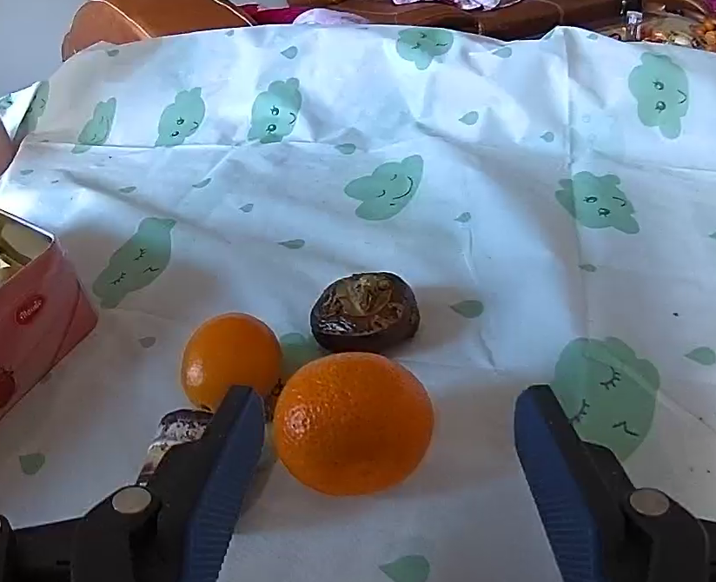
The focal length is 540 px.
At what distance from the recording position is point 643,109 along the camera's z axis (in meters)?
0.303

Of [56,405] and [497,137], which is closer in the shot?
[56,405]

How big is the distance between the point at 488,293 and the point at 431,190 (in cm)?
9.1

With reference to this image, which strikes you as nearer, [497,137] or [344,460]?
[344,460]

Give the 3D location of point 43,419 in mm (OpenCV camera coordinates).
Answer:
(-137, 57, 198)

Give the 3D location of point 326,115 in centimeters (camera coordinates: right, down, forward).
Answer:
(-2.4, -12.9, 37.7)

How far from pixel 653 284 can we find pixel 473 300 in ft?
0.280

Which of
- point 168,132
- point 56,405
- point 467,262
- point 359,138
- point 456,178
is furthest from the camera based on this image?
point 168,132

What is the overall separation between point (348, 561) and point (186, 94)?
0.399 metres

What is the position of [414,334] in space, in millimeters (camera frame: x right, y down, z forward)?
(23, 18, 215)

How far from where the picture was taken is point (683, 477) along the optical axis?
14.3 cm

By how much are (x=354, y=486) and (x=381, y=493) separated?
0.060 ft

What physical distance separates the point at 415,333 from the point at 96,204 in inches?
9.44

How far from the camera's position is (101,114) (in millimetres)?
438

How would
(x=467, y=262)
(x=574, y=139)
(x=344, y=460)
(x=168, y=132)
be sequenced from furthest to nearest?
(x=168, y=132) → (x=574, y=139) → (x=467, y=262) → (x=344, y=460)

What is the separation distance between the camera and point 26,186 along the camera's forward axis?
36.2cm

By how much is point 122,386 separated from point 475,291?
159mm

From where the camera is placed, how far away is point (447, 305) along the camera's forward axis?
227mm

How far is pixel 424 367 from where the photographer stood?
20.2 centimetres

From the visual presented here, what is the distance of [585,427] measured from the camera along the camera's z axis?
0.521ft

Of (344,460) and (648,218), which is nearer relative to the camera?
(344,460)

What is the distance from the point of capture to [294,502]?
16.3 centimetres

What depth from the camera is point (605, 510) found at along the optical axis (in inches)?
2.81
